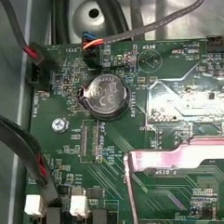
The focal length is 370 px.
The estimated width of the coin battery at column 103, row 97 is 2.2 centimeters.
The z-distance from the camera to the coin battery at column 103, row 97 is 17.9 centimeters.
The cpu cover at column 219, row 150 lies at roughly 11.4 centimeters from the camera.
